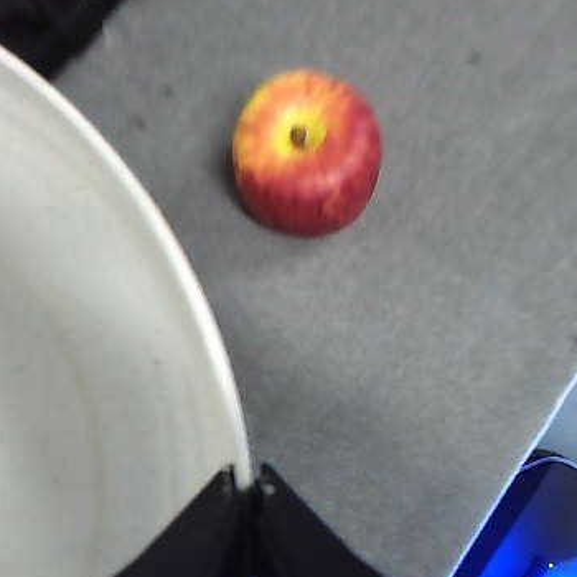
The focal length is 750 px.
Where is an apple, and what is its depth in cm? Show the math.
Pixel: (309, 131)
Opposite edges: (307, 70), (307, 234)
Apparent size = 234 - 70 = 164 px
Real size: about 7.9 cm
Depth = focal length * real size / apparent size = 750 * 7.9 / 164 = 36.1 cm
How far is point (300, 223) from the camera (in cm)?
37.2
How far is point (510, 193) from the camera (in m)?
0.387
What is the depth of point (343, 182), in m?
0.356
